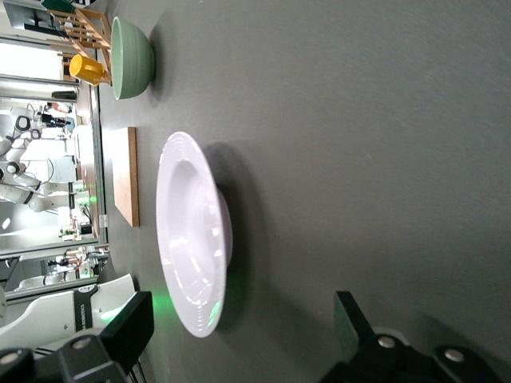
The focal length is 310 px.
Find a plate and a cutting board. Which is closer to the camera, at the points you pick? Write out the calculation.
Plate: pixel (192, 215), depth ≈ 38.2 cm
Cutting board: pixel (123, 139), depth ≈ 76.0 cm
Comparison: 38.2 < 76.0
Closer to the camera: plate
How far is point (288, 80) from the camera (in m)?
0.220
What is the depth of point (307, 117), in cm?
20.6
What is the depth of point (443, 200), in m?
0.135
